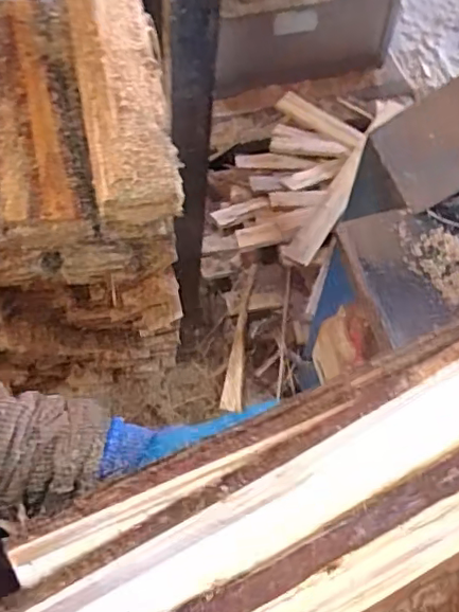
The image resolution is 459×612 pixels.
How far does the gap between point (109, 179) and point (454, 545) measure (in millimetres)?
511

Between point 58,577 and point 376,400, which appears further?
point 376,400

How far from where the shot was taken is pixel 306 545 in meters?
0.41

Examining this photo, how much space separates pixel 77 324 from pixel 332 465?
27.28 inches

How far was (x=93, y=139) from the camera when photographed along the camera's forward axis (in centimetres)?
74.4

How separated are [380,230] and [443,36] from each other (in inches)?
71.68

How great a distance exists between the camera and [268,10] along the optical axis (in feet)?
5.22

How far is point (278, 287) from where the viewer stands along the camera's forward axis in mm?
1388

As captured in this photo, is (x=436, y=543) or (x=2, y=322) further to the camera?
(x=2, y=322)

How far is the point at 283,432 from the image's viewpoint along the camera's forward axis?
1.361ft

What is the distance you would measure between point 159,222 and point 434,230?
352 millimetres

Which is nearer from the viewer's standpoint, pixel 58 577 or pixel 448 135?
pixel 58 577

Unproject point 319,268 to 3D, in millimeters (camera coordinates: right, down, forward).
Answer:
(201, -84, 1347)

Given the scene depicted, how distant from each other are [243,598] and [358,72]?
5.580ft

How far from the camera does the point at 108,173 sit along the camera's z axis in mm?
702

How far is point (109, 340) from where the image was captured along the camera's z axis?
1078 mm

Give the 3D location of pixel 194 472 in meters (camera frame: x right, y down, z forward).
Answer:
(-0.023, 0.111, 0.399)

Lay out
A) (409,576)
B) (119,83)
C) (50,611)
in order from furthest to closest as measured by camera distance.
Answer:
(119,83), (409,576), (50,611)

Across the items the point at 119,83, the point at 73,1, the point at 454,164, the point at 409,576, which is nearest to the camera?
the point at 409,576

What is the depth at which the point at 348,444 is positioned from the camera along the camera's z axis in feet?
1.36

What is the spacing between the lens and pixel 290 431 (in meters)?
0.42

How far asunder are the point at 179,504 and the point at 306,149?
1357 millimetres

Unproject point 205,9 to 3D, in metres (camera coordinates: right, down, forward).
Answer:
(-0.024, -0.284, 0.574)
